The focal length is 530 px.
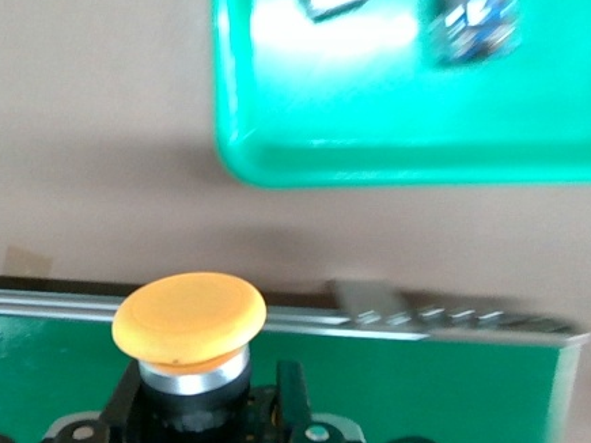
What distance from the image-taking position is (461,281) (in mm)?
332

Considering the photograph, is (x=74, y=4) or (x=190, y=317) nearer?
(x=190, y=317)

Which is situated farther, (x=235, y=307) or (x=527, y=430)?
(x=527, y=430)

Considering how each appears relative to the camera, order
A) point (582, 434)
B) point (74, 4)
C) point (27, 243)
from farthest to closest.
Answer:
point (582, 434)
point (27, 243)
point (74, 4)

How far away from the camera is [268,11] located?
0.29 metres

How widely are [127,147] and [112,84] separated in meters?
0.04

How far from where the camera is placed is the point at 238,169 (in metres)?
0.28

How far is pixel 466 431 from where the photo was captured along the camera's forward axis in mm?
279

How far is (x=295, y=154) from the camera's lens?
0.983 feet

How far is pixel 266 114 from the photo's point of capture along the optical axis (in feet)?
0.98

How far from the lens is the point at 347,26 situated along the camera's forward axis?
0.29 meters

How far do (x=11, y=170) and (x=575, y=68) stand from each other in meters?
0.33

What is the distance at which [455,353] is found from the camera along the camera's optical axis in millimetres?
268

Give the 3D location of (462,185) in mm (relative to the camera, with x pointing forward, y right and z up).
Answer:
(317, 98, 21)

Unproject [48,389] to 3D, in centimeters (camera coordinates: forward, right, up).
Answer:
(26.0, -12.6, -8.6)

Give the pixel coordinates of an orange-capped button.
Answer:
(190, 320)

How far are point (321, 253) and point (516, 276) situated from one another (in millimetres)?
120

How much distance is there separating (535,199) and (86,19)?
281 mm
